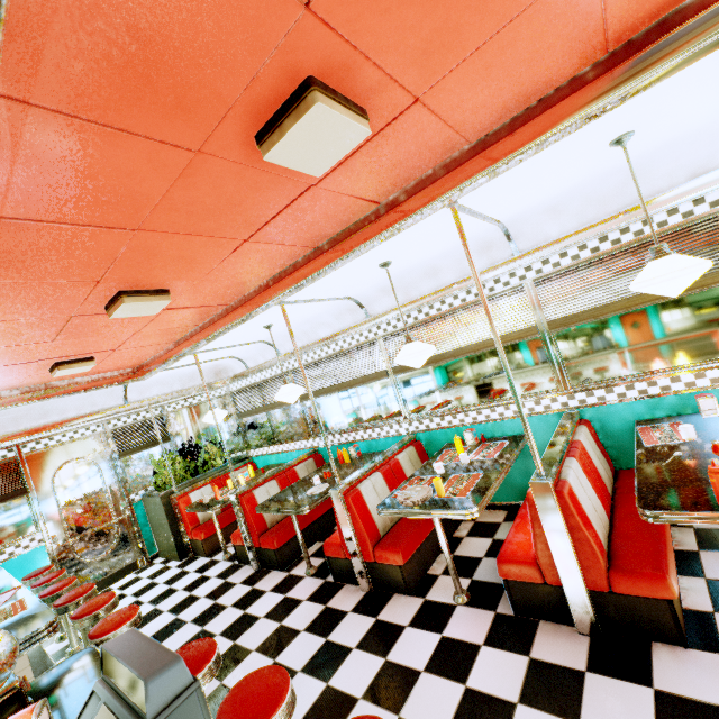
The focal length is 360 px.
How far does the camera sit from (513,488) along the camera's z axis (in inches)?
167

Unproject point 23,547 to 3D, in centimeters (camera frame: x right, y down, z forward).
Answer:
(-503, 282, 538)

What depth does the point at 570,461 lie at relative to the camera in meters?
2.82

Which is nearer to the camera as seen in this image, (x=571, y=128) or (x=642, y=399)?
(x=571, y=128)

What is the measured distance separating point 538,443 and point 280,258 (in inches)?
132

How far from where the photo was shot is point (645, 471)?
2.49 metres

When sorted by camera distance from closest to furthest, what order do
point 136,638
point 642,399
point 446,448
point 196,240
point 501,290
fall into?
point 136,638 → point 196,240 → point 642,399 → point 501,290 → point 446,448

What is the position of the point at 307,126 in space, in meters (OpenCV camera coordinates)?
(-0.20, -0.87, 1.35)

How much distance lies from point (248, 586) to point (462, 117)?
5.26 meters

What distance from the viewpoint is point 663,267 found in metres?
2.25

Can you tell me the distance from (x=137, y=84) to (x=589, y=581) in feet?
11.4

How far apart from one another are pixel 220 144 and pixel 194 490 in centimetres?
640

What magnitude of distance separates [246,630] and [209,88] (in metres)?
4.48

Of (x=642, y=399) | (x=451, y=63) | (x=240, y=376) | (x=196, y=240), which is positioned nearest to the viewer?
(x=451, y=63)

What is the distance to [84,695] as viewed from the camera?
1.67 m

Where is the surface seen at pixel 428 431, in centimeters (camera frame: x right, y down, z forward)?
(92, 97, 481)

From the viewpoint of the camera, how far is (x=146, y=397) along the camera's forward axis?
6125mm

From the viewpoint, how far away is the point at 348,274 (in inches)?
141

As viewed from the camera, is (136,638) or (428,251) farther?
(428,251)

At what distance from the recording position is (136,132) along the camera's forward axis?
4.07 feet

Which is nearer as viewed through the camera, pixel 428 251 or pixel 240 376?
pixel 428 251

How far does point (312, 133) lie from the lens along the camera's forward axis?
1.40 meters

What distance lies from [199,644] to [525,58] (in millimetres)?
3626
